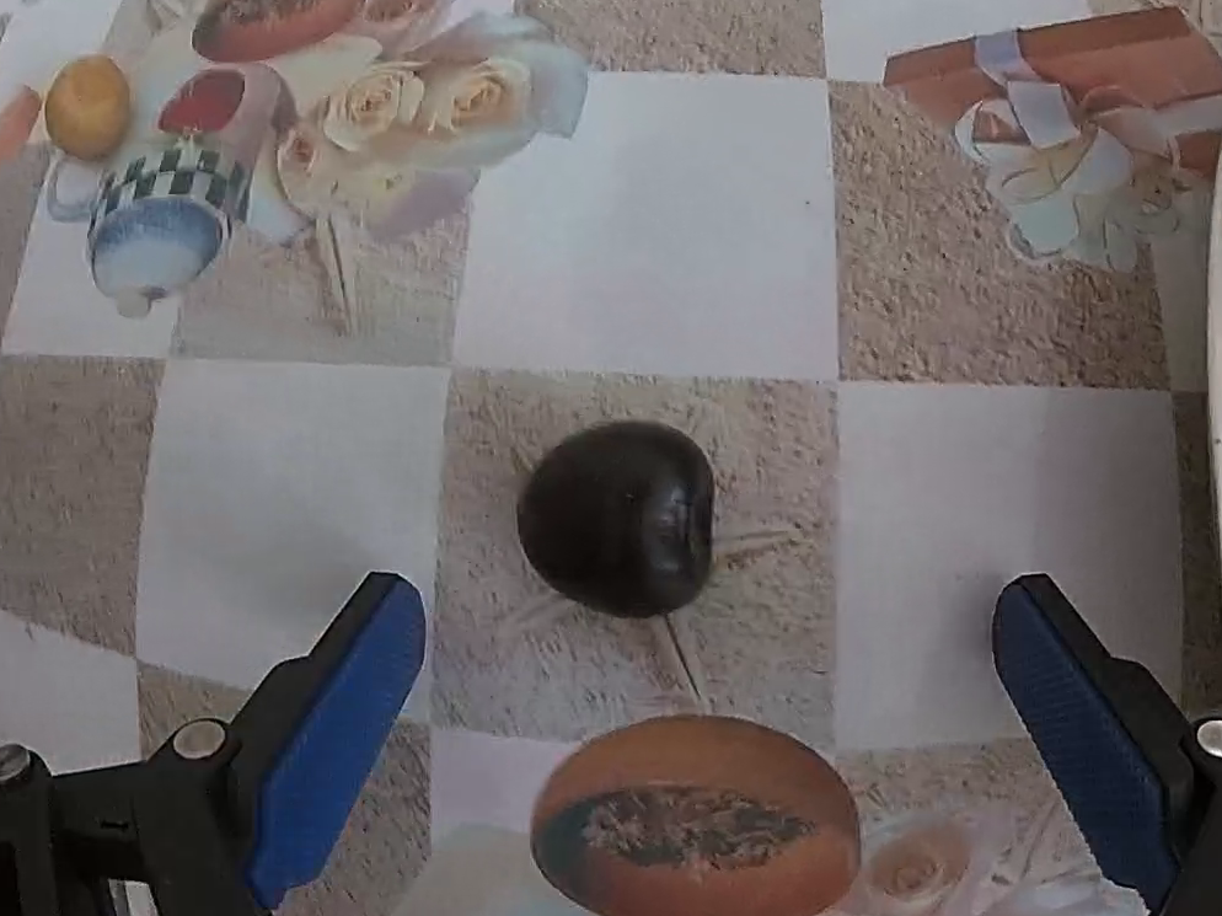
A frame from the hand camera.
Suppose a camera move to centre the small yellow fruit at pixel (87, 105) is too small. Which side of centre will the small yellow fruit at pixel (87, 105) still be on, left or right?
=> Left.
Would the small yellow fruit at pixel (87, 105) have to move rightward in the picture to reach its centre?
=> Yes.
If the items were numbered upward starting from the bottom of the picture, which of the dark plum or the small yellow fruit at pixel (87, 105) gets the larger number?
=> The small yellow fruit.
